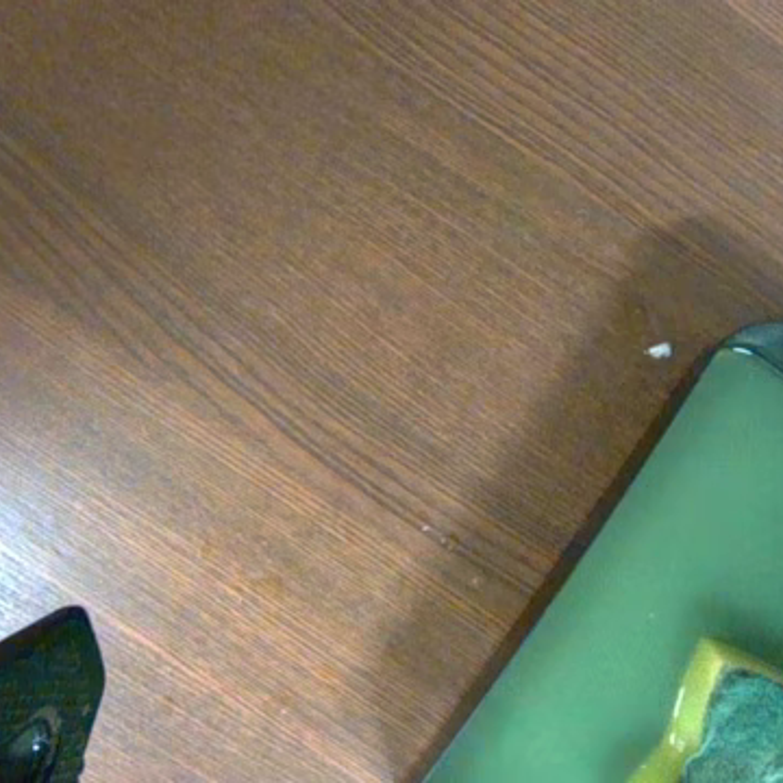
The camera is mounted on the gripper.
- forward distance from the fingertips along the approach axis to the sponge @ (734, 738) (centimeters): 12.2
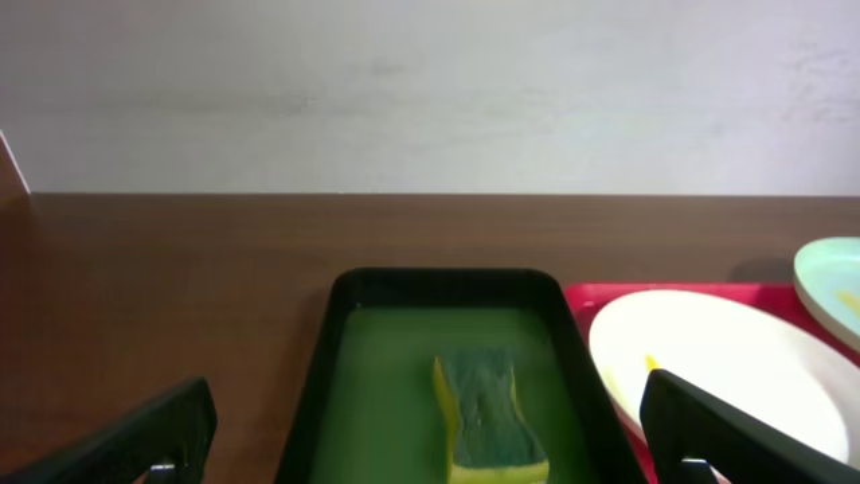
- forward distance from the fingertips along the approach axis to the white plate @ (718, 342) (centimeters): 21.3
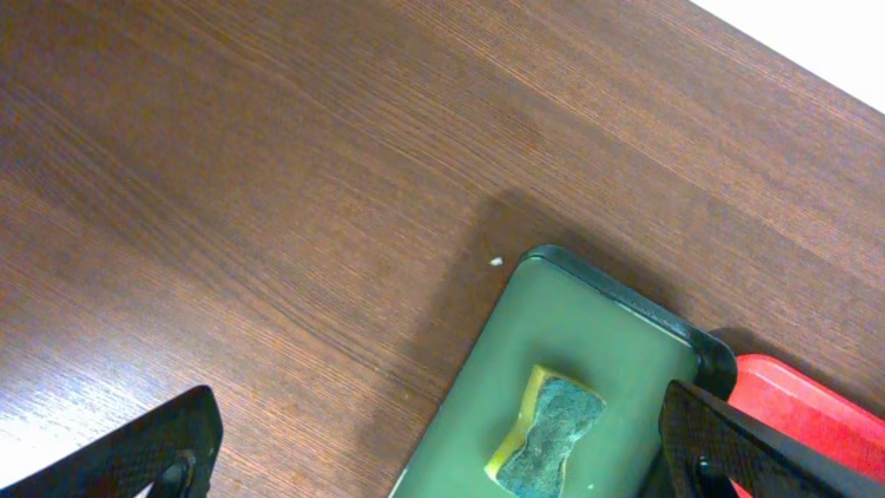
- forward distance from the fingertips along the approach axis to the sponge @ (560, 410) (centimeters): 18.1
